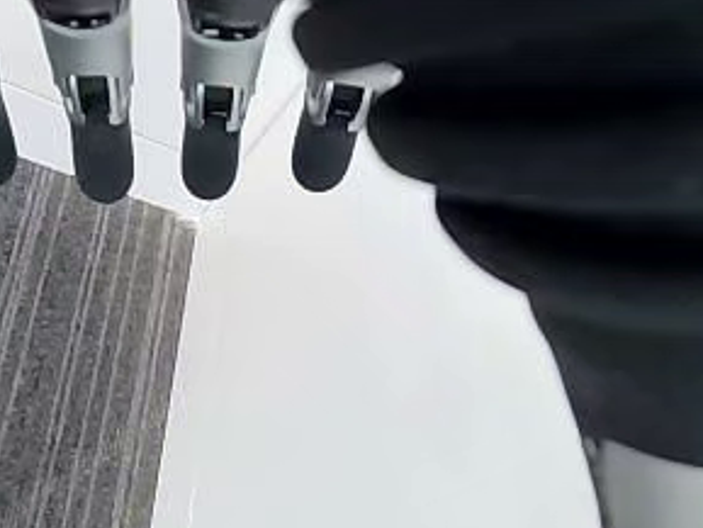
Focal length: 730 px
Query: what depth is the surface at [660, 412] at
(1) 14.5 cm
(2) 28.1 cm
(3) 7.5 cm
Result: (3) 7.5 cm
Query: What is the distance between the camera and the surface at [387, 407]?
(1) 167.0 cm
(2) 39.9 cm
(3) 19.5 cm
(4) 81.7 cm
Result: (2) 39.9 cm
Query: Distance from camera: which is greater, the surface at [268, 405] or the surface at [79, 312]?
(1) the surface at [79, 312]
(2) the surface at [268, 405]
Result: (1) the surface at [79, 312]
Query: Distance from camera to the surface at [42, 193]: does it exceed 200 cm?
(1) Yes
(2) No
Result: (2) No
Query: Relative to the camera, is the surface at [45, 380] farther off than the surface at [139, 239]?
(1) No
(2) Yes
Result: (1) No
